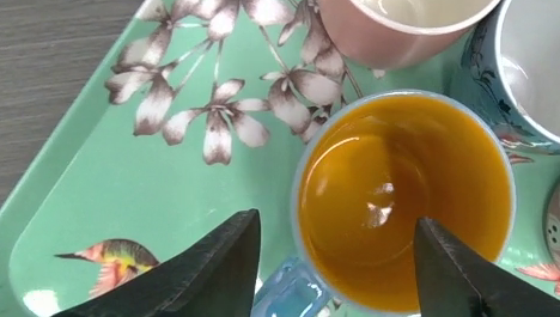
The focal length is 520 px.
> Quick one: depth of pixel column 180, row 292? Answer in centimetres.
8.9 centimetres
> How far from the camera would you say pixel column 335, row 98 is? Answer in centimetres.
30.6 centimetres
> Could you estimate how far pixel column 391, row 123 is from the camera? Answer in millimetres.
223 millimetres
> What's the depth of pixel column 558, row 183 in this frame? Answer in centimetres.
29.8 centimetres
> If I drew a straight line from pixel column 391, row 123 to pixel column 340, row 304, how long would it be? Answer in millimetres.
126 millimetres
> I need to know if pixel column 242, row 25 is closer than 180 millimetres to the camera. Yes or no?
no
